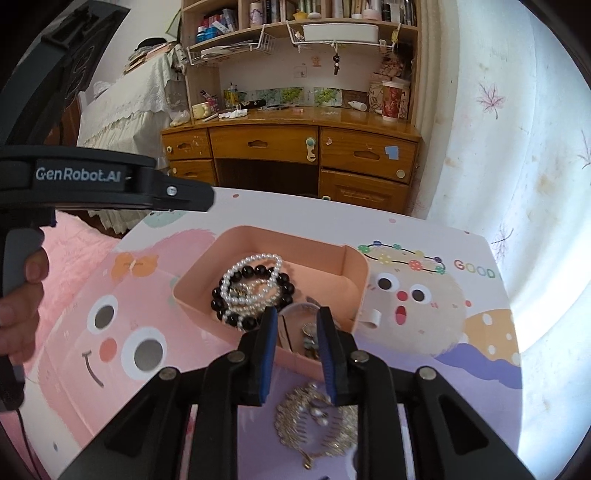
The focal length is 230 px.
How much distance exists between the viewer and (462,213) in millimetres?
366

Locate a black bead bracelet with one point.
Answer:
[286, 282]

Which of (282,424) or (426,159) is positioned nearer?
(282,424)

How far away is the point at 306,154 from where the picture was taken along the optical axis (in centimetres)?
77.3

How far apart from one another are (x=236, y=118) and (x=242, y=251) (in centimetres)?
76.0

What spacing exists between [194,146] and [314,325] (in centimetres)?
102.7

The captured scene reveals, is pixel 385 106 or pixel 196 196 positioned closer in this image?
pixel 196 196

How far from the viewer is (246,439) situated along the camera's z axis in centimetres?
14.0

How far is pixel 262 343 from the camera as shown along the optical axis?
0.087 meters

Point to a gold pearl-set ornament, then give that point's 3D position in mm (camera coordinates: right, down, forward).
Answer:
[295,417], at (-1, 136, 153)

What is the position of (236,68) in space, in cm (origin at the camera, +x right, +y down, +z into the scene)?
(-37.4, -115.8, 102.1)

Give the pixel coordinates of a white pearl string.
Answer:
[255,260]

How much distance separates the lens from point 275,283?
0.247 m

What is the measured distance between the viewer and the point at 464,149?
29.9 centimetres

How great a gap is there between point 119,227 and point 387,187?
183.7cm

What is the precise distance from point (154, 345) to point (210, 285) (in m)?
0.100

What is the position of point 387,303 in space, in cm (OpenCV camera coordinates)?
(10.3, 5.6, 23.8)

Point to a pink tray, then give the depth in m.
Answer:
[354,273], 0.249 m

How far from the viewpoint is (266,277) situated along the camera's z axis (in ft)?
0.877

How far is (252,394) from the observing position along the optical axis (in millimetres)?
64
